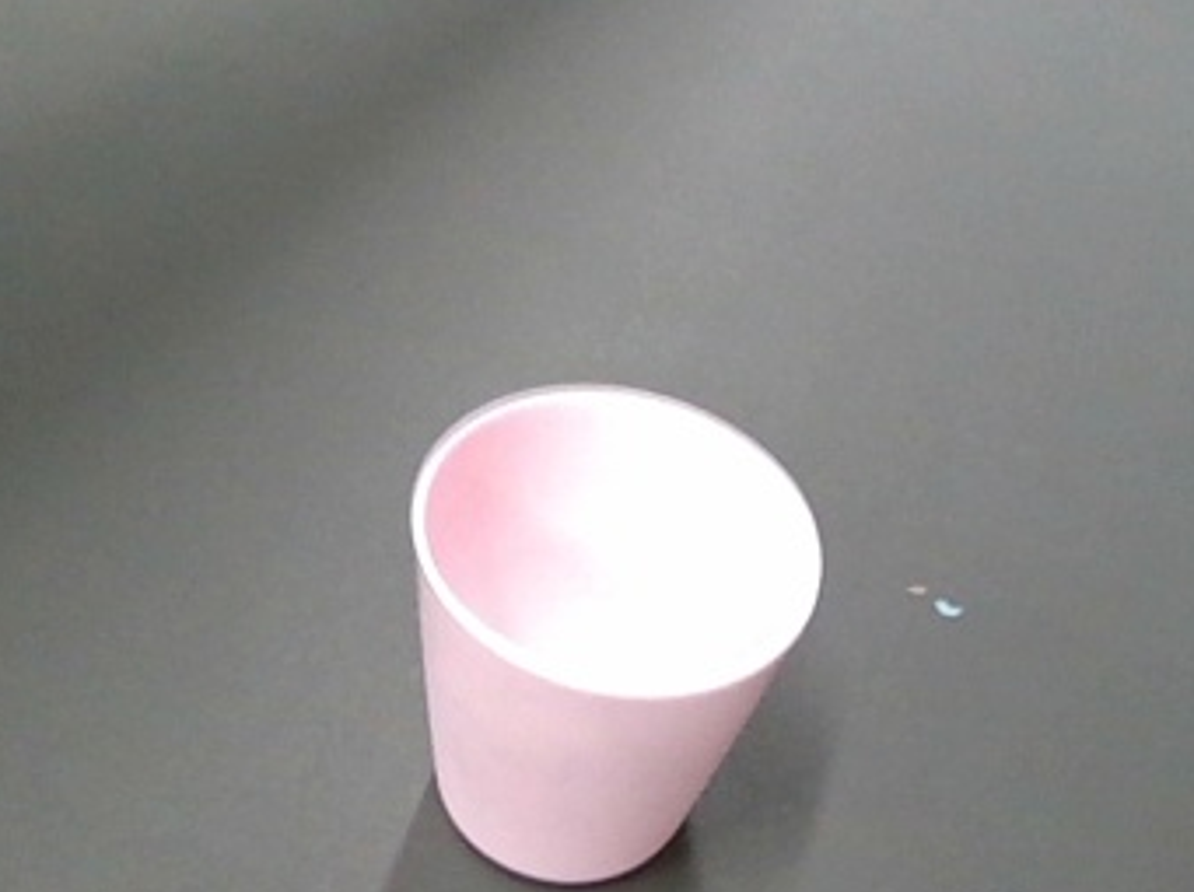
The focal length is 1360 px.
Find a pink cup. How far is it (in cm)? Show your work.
Location: (614, 550)
Edge pixels: (605, 387), (641, 862)
Size in the image = √((641 - 605)² + (862 - 387)²) = 476 px
Actual size ≈ 9.8 cm
Distance = focal length × actual size / size in the image = 1360 × 9.8 / 476 = 28.0 cm
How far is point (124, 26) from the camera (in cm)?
51.4
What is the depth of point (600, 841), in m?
0.268
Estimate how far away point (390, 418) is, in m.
0.380
